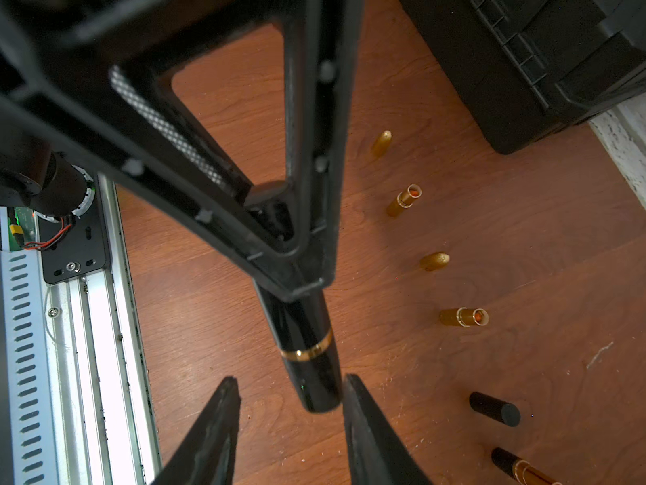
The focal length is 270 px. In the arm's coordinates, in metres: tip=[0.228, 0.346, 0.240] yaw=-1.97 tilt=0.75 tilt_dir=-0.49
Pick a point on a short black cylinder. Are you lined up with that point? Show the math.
Short black cylinder: pixel (499, 410)
Going straight down, the gripper lands at: (278, 344)
Offset right in the picture ≈ 0.223 m
Offset up in the picture ≈ -0.053 m
Picture right, in the arm's axes = (cos(yaw), sin(yaw)) = (cos(-1.97), sin(-1.97)) = (-0.389, -0.921)
Picture up, in the arm's axes = (-sin(yaw), cos(yaw)) = (0.921, -0.389)
Move = offset right × picture right + offset up × picture up = 0.223 × (-0.389, -0.921) + (-0.053) × (0.921, -0.389) = (-0.136, -0.185) m
New position = tip + move = (0.228, 0.346) + (-0.136, -0.185) = (0.092, 0.161) m
Length of the move = √((-0.136)² + (-0.185)²) = 0.230 m
Lined up (within 0.02 m)? 0.230 ≥ 0.02, so no
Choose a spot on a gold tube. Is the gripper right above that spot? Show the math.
Gold tube: pixel (402, 203)
Going straight down, the gripper lands at: (278, 344)
Offset right in the picture ≈ 0.146 m
Offset up in the picture ≈ 0.156 m
Picture right, in the arm's axes = (cos(yaw), sin(yaw)) = (cos(-1.97), sin(-1.97)) = (-0.389, -0.921)
Picture up, in the arm's axes = (-sin(yaw), cos(yaw)) = (0.921, -0.389)
Move = offset right × picture right + offset up × picture up = 0.146 × (-0.389, -0.921) + 0.156 × (0.921, -0.389) = (0.087, -0.195) m
New position = tip + move = (0.228, 0.346) + (0.087, -0.195) = (0.315, 0.151) m
Length of the move = √(0.087² + (-0.195)²) = 0.214 m
Lined up (within 0.02 m)? 0.214 ≥ 0.02, so no
